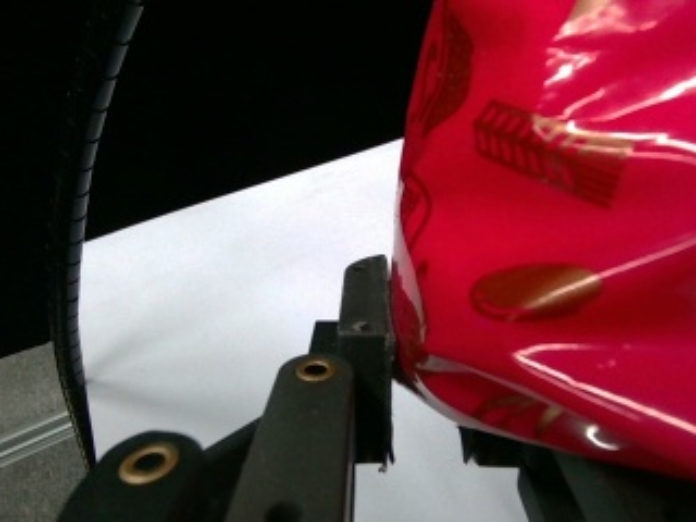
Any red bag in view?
Yes.
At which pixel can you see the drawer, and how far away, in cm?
I don't see the drawer anywhere in the frame.
